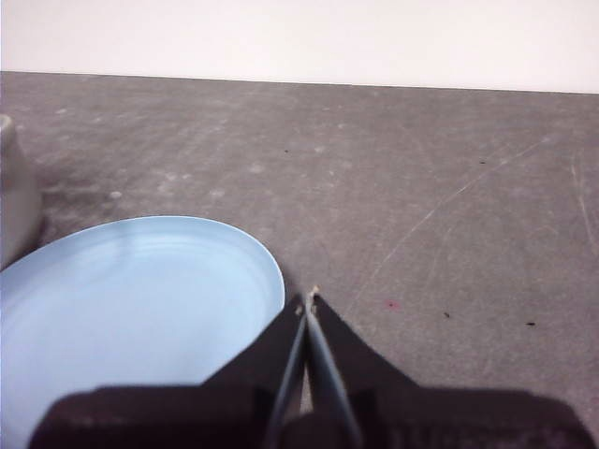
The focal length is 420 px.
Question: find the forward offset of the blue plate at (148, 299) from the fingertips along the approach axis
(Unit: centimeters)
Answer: 14.5 centimeters

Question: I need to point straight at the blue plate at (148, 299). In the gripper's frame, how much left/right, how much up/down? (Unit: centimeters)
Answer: 11.2 centimeters to the left and 8.7 centimeters down

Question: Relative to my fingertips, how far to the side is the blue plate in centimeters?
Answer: 11.2 centimeters to the left

